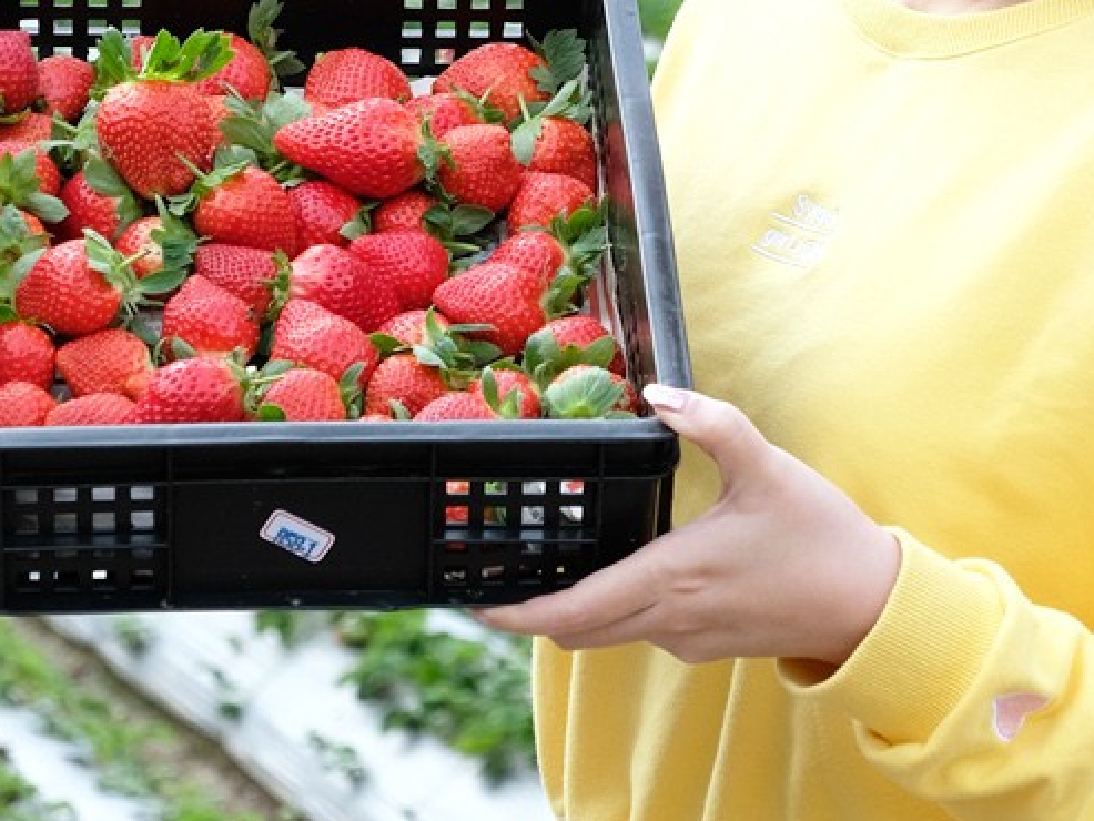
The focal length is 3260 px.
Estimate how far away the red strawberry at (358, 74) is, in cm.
223.8
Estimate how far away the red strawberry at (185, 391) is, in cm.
189.3
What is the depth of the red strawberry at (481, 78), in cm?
224.8
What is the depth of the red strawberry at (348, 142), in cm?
217.6
